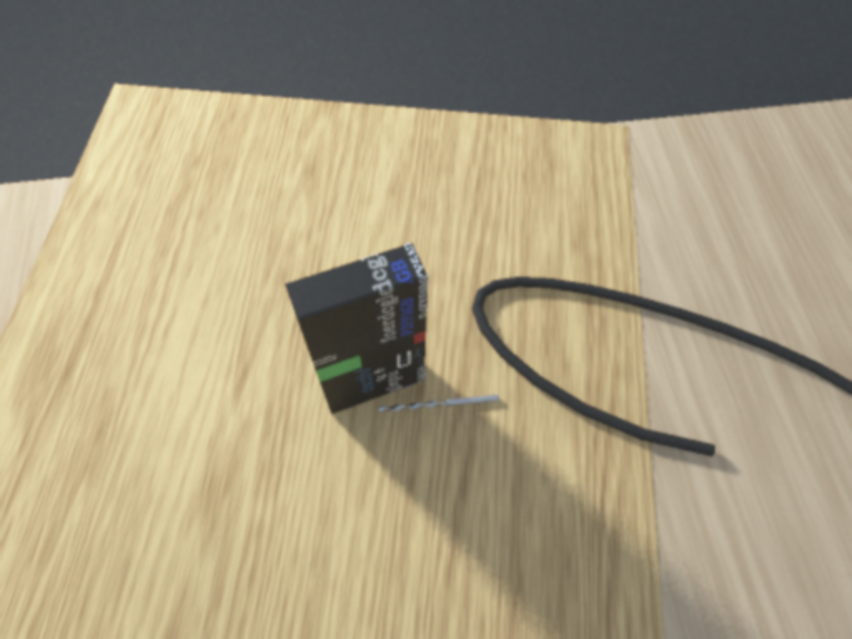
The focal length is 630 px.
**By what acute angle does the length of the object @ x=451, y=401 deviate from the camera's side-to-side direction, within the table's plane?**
6°

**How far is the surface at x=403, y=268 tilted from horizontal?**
0°

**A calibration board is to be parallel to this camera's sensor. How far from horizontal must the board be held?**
27°

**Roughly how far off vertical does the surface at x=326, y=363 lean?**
0°

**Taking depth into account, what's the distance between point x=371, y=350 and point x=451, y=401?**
6 cm

